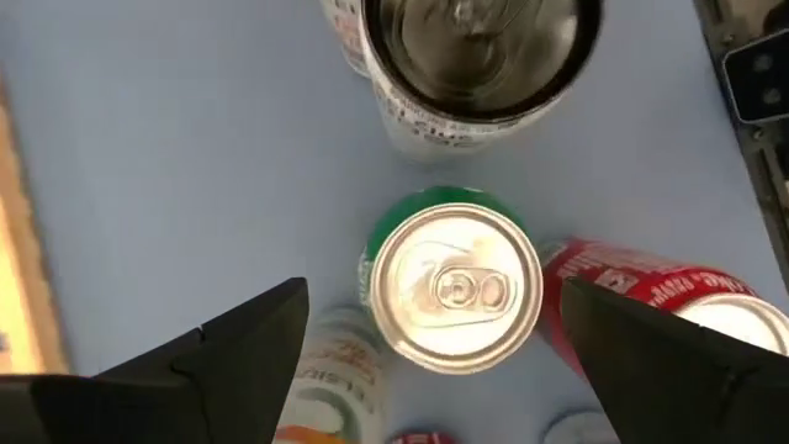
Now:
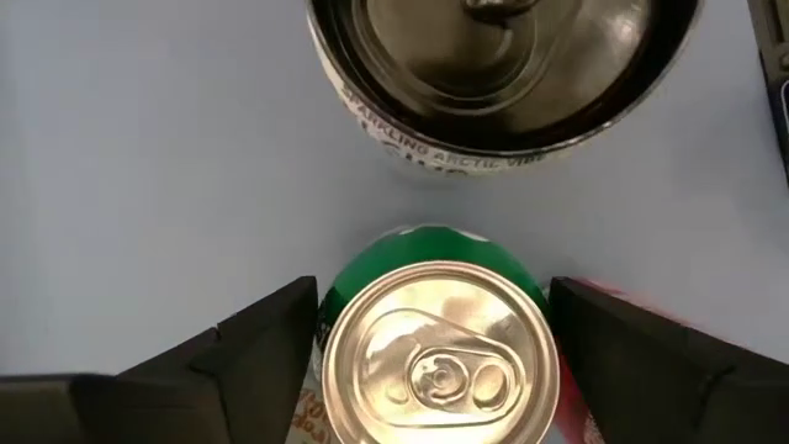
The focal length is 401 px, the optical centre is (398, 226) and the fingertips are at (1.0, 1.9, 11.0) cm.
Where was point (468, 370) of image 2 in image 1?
[476, 281]
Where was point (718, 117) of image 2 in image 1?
[673, 88]
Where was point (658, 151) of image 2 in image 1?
[623, 119]
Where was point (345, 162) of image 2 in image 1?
[360, 154]
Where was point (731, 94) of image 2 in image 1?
[682, 70]
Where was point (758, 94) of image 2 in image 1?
[705, 65]
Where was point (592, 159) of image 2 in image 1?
[566, 128]
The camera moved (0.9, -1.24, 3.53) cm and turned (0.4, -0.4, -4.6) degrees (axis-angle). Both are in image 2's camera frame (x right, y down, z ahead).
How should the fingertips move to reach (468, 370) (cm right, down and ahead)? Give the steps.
Same point in image 1: (476, 281)
Lens distortion: small
Without the rotation = (476, 281) rotated by (-0.4, 0.4, 4.6) degrees = (474, 290)
Parallax in y = 290 − 370 = -80 px
Pixels from centre = 290 − 226 = 64 px
Depth = (focal length × move down − pixels from centre × move ahead) ÷ parallax = (401 × (-1.24) − 64 × 3.53) ÷ (-80) = (-497.24 − 225.92) ÷ (-80) = -723.16 ÷ (-80) = 9.0 cm
Right of the camera = (x − centre x) × depth ÷ focal length = (468 − 398) × 9.0 ÷ 401 = 1.6 cm
Down from the camera = (y − centre y) × depth ÷ focal length = (370 − 226) × 9.0 ÷ 401 = 3.2 cm
From the fingertips = (right, down, depth) − fingertips = (1.6, 3.2, 9.0) − (1.0, 1.9, 11.0) = (0.6, 1.3, -2.0) cm
Would the fingertips close on that exact spot? yes
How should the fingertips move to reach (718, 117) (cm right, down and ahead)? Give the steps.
Same point in image 1: (673, 88)
Lens distortion: small
Without the rotation = (673, 88) rotated by (-0.4, 0.4, 4.6) degrees = (687, 113)
Parallax in x = 687 − 718 = -31 px
Pixels from centre = 687 − 398 = 289 px
Depth = (focal length × move right − pixels from centre × move ahead) ÷ parallax = (401 × 0.9 − 289 × 3.53) ÷ (-31) = (360.9 − 1020.17) ÷ (-31) = -659.27 ÷ (-31) = 21.3 cm
Right of the camera ≈ 17.3 cm
Down from the camera ≈ -5.9 cm
From the fingertips = (right, down, depth) − fingertips = (17.3, -5.9, 21.3) − (1.0, 1.9, 11.0) = (16.3, -7.8, 10.3) cm
Would the fingertips close on that exact spot? no
